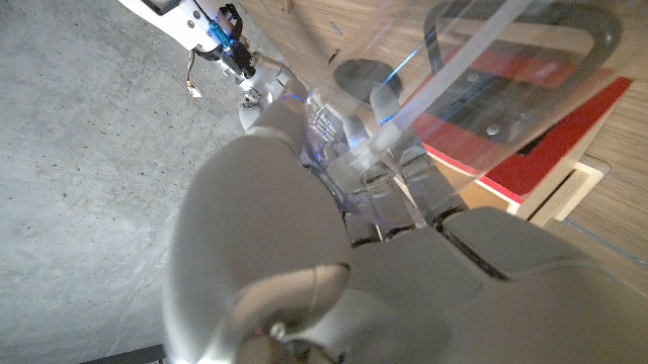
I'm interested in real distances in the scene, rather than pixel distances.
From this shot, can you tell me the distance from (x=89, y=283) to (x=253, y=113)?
102.0 cm

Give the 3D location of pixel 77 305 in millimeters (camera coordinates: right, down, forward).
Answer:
(-973, 407, 882)

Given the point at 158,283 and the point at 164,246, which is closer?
the point at 164,246

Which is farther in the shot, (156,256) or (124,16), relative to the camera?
(156,256)

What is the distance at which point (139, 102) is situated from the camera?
0.650m

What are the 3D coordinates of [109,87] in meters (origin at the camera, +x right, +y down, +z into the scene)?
(-0.571, -0.259, 0.595)

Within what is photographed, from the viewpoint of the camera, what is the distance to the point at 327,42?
41.4 centimetres

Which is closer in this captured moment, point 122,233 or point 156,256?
point 122,233

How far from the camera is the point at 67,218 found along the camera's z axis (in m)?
0.703

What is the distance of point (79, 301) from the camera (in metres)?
0.877

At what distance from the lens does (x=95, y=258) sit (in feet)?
2.695

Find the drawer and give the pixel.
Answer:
(548,152)

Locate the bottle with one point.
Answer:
(476, 91)

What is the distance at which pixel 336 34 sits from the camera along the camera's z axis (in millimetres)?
359

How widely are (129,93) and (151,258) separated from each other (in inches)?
25.41

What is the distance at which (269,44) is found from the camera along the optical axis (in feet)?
2.500

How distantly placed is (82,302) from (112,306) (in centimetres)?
11.4

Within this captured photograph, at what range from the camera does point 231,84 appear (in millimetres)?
771

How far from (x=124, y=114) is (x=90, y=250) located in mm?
492
